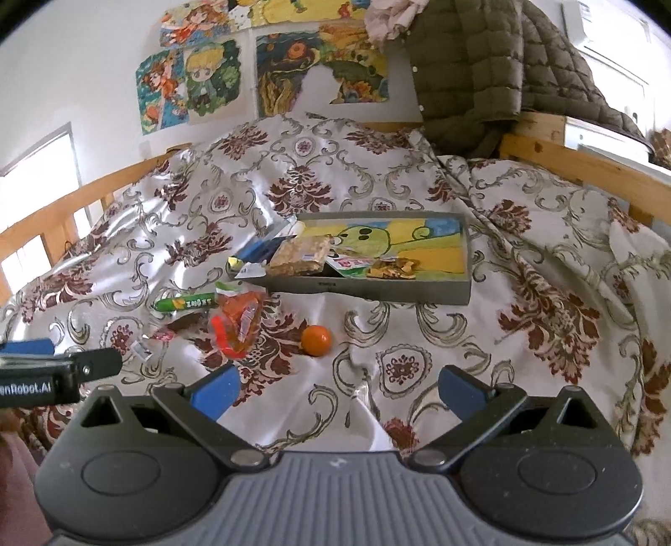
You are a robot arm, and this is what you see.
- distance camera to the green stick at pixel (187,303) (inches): 15.8
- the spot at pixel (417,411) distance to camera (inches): 9.5
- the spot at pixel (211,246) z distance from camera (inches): 23.3
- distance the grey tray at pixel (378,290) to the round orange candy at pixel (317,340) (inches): 4.0
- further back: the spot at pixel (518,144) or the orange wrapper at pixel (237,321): spot at pixel (518,144)
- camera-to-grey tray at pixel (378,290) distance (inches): 15.1
